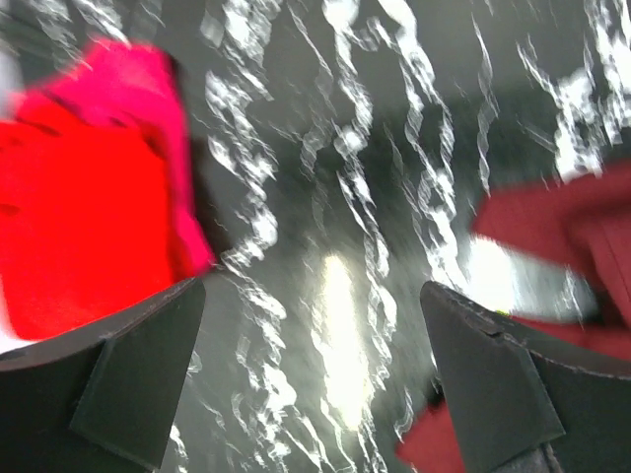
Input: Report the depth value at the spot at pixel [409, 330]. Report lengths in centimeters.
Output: 32 cm.
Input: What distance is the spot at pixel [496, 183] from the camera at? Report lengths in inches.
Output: 12 in.
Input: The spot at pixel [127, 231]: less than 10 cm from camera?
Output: No.
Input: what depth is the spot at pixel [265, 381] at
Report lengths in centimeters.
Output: 36 cm.
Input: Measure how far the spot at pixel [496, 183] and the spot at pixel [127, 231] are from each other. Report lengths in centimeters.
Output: 29 cm.
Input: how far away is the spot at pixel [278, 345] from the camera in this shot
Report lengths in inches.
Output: 14 in.
